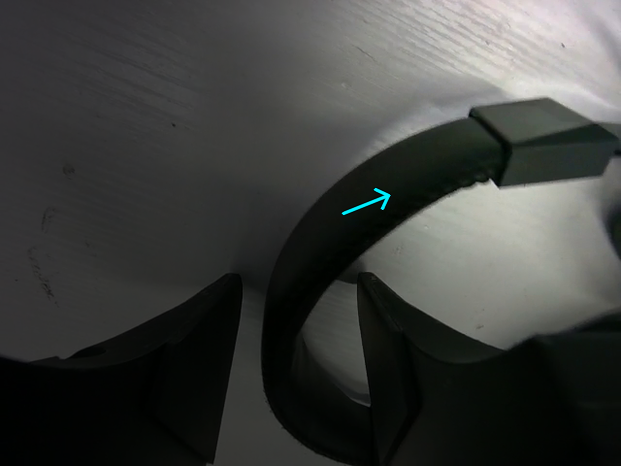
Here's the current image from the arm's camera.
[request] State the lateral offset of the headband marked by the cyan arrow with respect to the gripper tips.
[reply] 0.026 m to the right, more or less.
